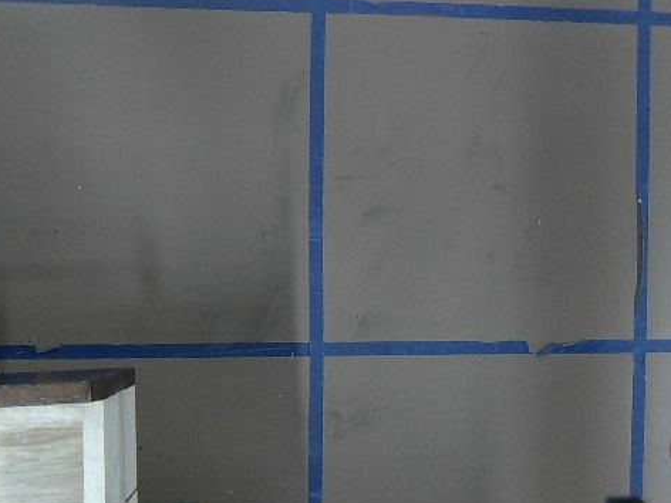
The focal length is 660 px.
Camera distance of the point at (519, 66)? roughly 0.474 metres
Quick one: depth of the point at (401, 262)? roughly 0.467 metres
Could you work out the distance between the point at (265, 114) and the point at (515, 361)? roughly 0.250 metres
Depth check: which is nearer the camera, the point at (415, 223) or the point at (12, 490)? the point at (12, 490)
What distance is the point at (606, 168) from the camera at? roughly 0.478 metres
